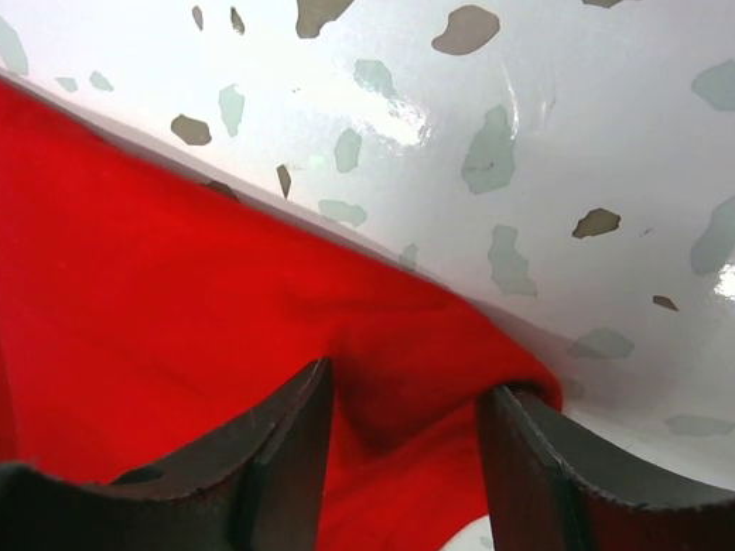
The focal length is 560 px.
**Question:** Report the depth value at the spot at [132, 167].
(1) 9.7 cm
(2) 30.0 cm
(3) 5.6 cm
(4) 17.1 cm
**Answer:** (4) 17.1 cm

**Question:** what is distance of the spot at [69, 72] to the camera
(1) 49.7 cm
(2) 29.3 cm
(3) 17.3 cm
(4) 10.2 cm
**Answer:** (3) 17.3 cm

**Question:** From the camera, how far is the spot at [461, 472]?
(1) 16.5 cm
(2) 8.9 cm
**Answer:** (1) 16.5 cm

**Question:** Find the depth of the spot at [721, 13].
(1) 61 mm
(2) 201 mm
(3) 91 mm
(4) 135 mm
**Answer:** (3) 91 mm

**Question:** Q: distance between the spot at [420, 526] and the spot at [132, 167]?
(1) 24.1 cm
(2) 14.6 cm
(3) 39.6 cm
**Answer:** (2) 14.6 cm

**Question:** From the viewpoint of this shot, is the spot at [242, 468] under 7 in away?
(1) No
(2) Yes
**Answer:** (2) Yes

